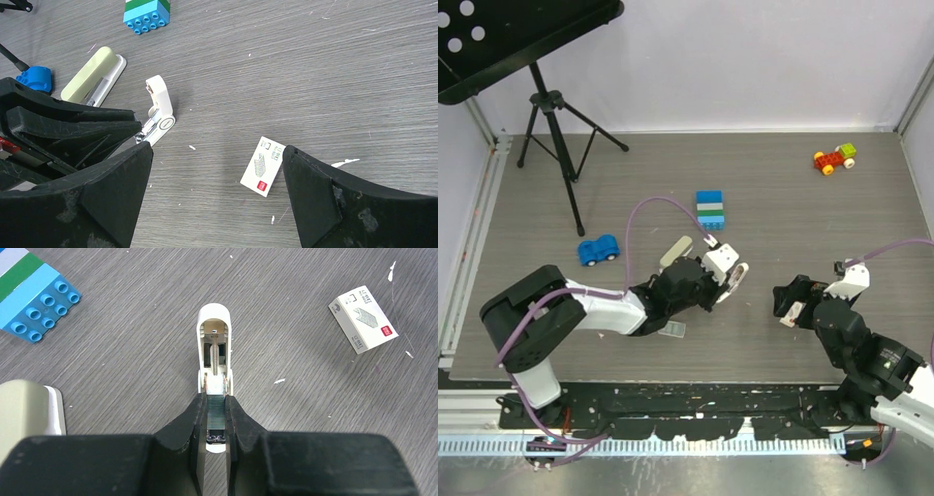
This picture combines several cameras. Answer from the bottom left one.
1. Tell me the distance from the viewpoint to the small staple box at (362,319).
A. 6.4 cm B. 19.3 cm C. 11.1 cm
B
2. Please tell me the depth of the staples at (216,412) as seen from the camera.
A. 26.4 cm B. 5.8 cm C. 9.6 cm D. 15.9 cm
D
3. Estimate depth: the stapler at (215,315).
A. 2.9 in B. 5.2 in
B
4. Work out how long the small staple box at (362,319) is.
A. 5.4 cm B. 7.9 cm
A
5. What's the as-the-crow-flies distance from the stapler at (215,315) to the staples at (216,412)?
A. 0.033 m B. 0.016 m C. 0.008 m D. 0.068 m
D
